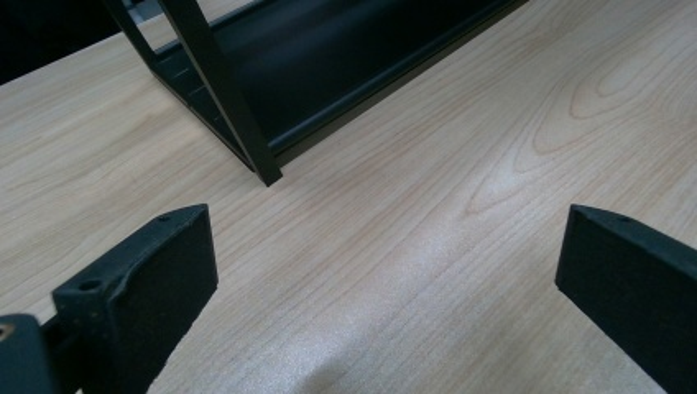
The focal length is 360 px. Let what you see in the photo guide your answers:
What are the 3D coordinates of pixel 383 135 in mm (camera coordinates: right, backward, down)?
(15, -142, -24)

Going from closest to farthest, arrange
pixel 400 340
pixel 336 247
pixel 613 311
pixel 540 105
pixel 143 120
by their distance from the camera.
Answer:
pixel 613 311 < pixel 400 340 < pixel 336 247 < pixel 540 105 < pixel 143 120

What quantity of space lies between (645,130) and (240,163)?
14.6 centimetres

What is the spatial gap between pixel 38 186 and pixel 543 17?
0.856 ft

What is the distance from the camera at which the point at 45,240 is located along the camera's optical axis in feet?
0.457

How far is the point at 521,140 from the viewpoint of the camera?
0.125 m

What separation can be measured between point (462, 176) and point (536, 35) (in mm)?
101

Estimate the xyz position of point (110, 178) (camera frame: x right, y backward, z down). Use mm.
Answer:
(-106, -159, -8)

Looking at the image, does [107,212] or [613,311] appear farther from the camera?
[107,212]

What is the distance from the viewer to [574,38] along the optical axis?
162 millimetres

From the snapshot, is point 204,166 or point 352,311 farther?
point 204,166

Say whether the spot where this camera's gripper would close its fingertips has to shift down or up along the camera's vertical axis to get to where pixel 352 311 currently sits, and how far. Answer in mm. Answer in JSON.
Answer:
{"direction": "down", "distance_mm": 24}

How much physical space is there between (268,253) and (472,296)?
0.204 ft

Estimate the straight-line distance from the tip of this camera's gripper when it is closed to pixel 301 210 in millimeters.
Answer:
29

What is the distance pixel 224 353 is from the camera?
9.5 centimetres

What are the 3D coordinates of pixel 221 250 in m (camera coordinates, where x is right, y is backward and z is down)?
(-0.042, -0.119, 0.018)

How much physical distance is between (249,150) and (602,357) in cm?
11.2

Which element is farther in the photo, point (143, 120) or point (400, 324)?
point (143, 120)

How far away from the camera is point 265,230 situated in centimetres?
12.1

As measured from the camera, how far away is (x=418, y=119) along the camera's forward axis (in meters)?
0.144

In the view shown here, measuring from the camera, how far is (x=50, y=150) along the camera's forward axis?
0.617 feet

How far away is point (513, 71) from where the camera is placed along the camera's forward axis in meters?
0.154

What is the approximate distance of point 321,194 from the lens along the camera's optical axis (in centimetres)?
12.7

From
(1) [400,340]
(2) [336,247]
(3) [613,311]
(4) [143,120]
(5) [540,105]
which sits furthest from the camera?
(4) [143,120]

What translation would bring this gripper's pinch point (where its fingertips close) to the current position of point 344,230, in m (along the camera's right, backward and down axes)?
(-0.011, -0.002, 0.004)

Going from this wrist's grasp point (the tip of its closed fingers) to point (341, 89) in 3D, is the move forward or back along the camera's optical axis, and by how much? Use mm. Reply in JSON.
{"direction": "forward", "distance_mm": 46}

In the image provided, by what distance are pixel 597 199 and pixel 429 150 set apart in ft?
0.177
